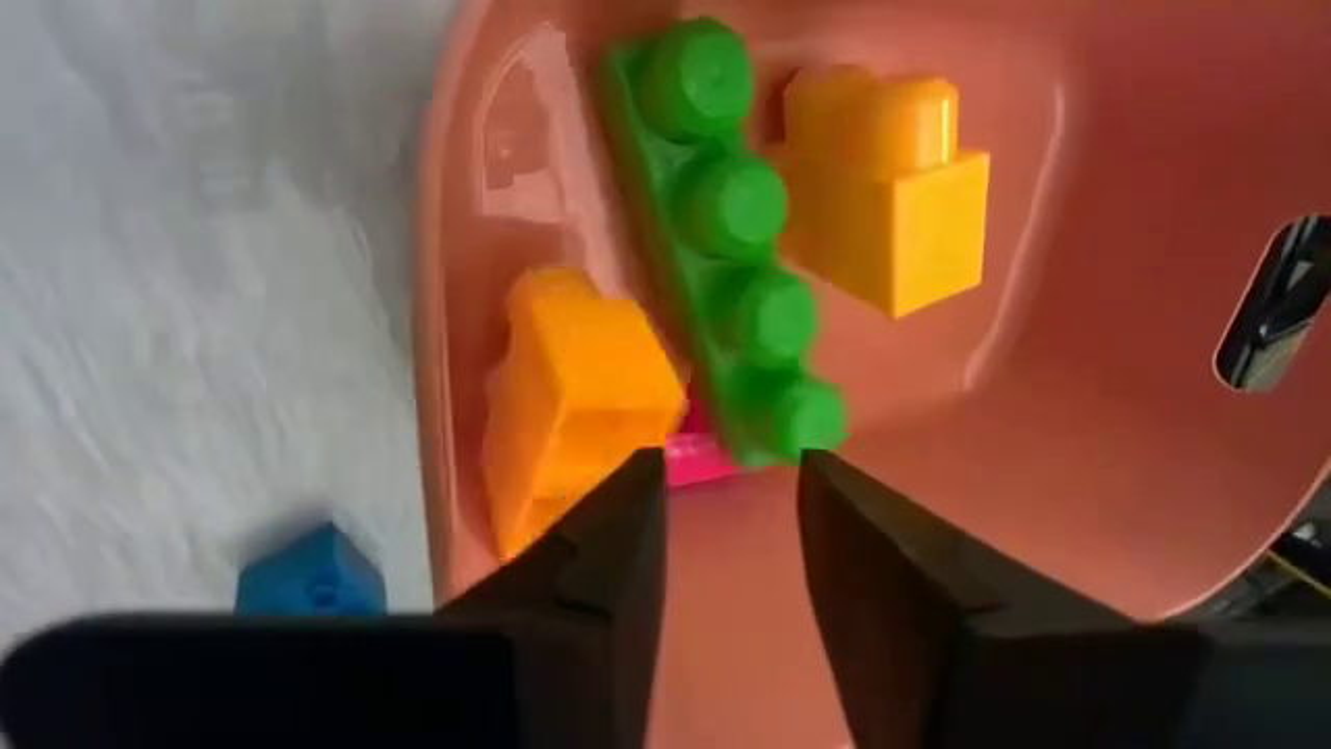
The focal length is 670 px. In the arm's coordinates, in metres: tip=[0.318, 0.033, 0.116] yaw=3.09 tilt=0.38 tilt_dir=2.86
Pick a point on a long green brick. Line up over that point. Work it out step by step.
Long green brick: pixel (726, 238)
Going straight down, the gripper lands at: (563, 278)
Gap right in the picture ≈ 0.032 m
Gap up in the picture ≈ 0.023 m
Picture right, in the arm's axes = (cos(yaw), sin(yaw)) = (cos(3.09), sin(3.09)) = (-0.999, 0.052)
Picture up, in the arm's axes = (-sin(yaw), cos(yaw)) = (-0.052, -0.999)
Move = gap right × picture right + gap up × picture up = 0.032 × (-0.999, 0.052) + 0.023 × (-0.052, -0.999) = (-0.033, -0.021) m
New position = tip + move = (0.318, 0.033) + (-0.033, -0.021) = (0.285, 0.012) m
Distance to move = √((-0.033)² + (-0.021)²) = 0.039 m
Lined up to begin with (within 0.02 m)? 0.039 ≥ 0.02, so no
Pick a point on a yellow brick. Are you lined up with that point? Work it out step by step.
Yellow brick: pixel (884, 188)
Going straight down, the gripper lands at: (563, 278)
Gap right in the picture ≈ 0.072 m
Gap up in the picture ≈ 0.034 m
Picture right, in the arm's axes = (cos(yaw), sin(yaw)) = (cos(3.09), sin(3.09)) = (-0.999, 0.052)
Picture up, in the arm's axes = (-sin(yaw), cos(yaw)) = (-0.052, -0.999)
Move = gap right × picture right + gap up × picture up = 0.072 × (-0.999, 0.052) + 0.034 × (-0.052, -0.999) = (-0.074, -0.030) m
New position = tip + move = (0.318, 0.033) + (-0.074, -0.030) = (0.244, 0.003) m
Distance to move = √((-0.074)² + (-0.030)²) = 0.080 m
Lined up (within 0.02 m)? 0.080 ≥ 0.02, so no
